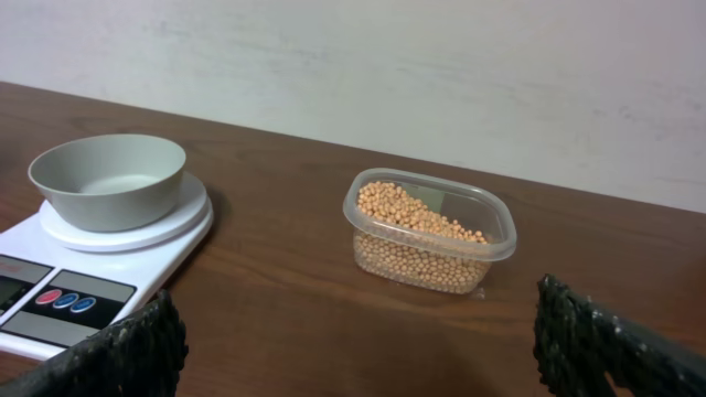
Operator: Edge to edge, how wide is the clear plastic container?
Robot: 5.9 in
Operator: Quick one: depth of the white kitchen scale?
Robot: 10.8 in
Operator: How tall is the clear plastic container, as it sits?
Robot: 3.0 in
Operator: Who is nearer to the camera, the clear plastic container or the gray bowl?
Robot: the clear plastic container
